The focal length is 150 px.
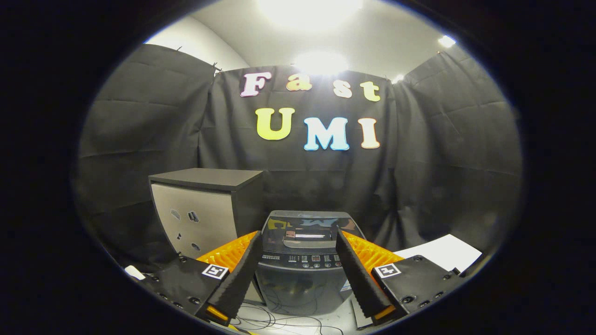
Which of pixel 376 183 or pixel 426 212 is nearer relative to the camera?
pixel 426 212

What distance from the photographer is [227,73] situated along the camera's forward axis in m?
1.034

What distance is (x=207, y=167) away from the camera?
1039 mm

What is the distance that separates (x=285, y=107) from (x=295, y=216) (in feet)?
3.279

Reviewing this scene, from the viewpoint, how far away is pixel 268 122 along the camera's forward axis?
1.148 meters

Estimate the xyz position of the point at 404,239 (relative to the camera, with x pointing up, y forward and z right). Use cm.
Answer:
(-59.4, 89.2, 81.0)

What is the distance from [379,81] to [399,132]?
695 millimetres

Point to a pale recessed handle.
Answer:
[308,238]

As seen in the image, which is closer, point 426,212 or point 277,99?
point 426,212

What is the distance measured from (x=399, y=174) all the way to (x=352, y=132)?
54.5 cm

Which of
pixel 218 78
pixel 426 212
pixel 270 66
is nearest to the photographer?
pixel 426 212

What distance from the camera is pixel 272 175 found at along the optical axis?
45.87 inches

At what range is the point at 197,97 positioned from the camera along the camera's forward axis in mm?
892

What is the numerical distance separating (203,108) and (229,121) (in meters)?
0.298

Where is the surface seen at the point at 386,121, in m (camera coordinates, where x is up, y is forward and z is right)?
(0.540, 1.127, 0.749)

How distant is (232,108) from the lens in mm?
1070

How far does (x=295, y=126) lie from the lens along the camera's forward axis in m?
1.161

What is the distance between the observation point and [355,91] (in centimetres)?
114.0
